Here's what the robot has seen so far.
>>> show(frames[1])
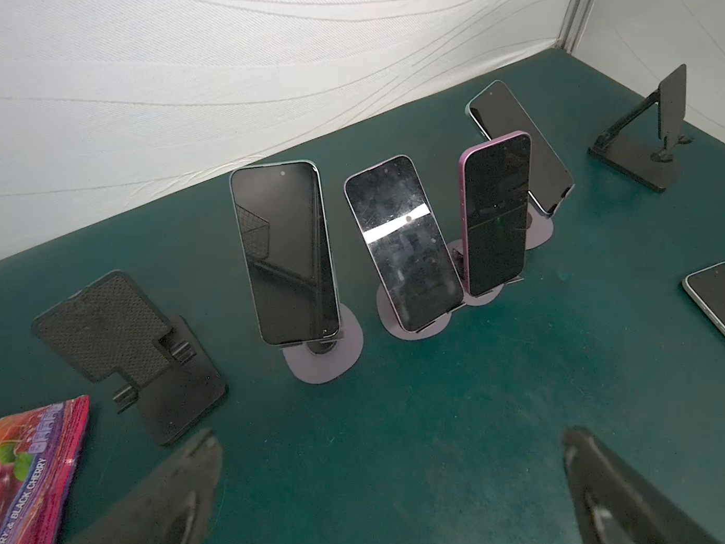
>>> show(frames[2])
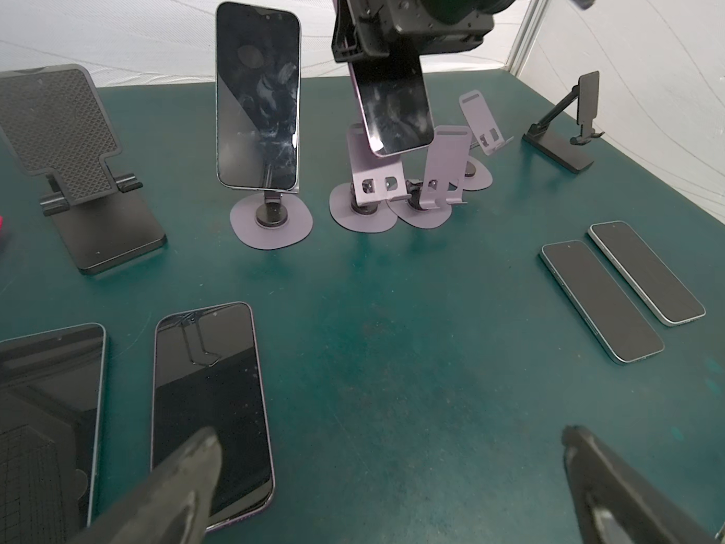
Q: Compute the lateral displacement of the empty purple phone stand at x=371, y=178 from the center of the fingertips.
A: left: 15 millimetres
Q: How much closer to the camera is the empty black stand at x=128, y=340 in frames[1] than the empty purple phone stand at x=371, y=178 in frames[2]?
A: 75 millimetres
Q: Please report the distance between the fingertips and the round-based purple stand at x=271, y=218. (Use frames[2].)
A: 324 millimetres
